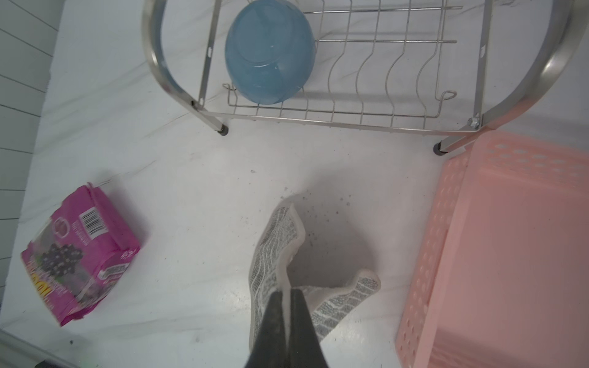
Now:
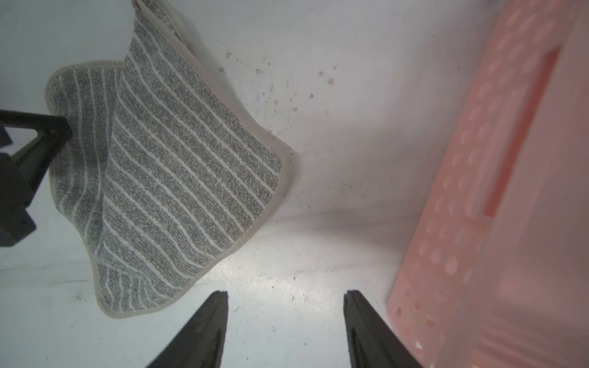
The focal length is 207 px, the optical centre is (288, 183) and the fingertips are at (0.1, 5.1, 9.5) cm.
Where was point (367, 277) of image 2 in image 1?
[381, 325]
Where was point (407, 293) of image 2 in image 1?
[405, 337]
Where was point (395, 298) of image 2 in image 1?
[399, 339]
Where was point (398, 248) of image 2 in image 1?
[400, 306]
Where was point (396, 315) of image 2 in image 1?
[399, 350]
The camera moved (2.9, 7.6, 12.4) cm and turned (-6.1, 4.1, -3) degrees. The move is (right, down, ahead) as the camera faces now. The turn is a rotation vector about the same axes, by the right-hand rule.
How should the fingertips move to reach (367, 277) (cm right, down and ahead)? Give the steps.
Same point in image 1: (381, 325)
Lens distortion: small, but non-square pixels can throw off triangulation
Depth by eye ≈ 16.5 cm
Right of the camera ≈ 6.3 cm
Down from the camera ≈ 6.9 cm
From the fingertips = (right, down, depth) - fingertips = (6.3, 6.9, 16.5) - (0.1, 5.1, 9.5) = (6.2, 1.8, 7.0) cm
Is that point where the fingertips would close? no
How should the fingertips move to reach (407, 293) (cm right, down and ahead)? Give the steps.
Same point in image 1: (405, 337)
Lens distortion: small, but non-square pixels can throw off triangulation
Depth by eye ≈ 13.4 cm
Right of the camera ≈ 7.8 cm
Down from the camera ≈ 6.7 cm
From the fingertips = (right, down, depth) - fingertips = (7.8, 6.7, 13.4) - (0.1, 5.1, 9.5) = (7.7, 1.6, 3.9) cm
Is that point where the fingertips would close? no
